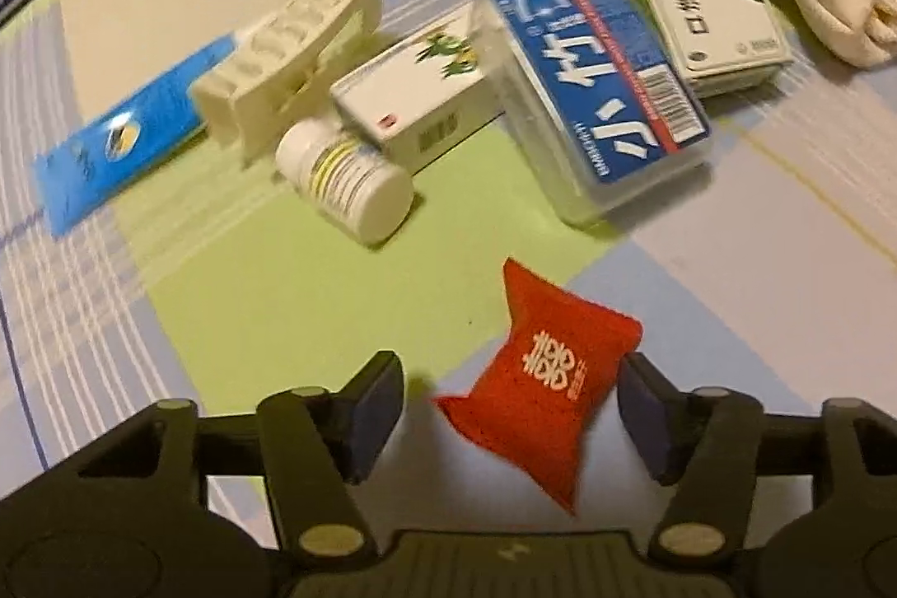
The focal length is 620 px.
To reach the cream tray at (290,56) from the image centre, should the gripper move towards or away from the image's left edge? Towards
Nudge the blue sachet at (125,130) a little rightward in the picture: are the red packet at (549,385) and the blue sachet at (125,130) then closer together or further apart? Closer together
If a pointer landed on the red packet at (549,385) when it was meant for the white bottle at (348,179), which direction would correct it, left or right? Left
